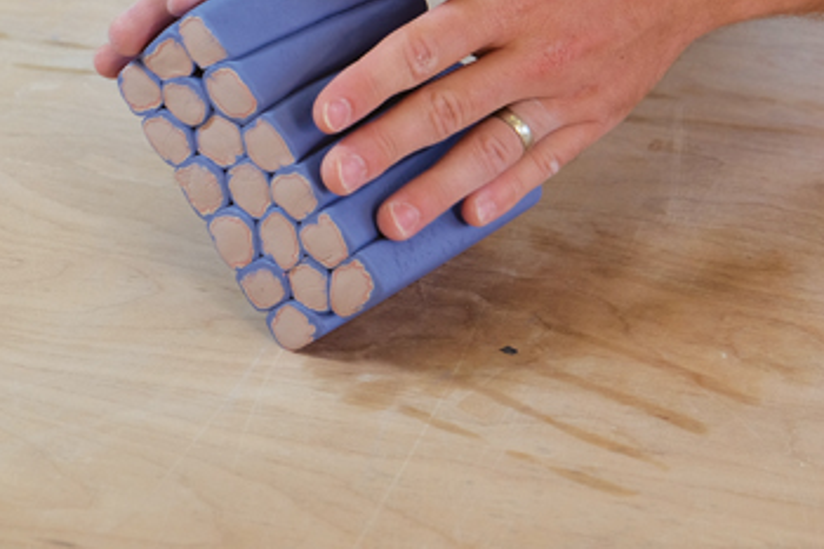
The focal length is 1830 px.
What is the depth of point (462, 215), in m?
0.769
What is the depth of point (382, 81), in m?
0.736
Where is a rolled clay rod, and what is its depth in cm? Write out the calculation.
Pixel: (384, 274)
Endpoints: (274, 335), (540, 189)
Span in pixels = sqrt((540 - 274)^2 + (335 - 189)^2) = 303 px
Real span ≈ 12.5 cm
Depth = focal length * real span / span in pixels = 1830 * 12.5 / 303 = 75.5 cm
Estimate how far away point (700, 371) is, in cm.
75.0
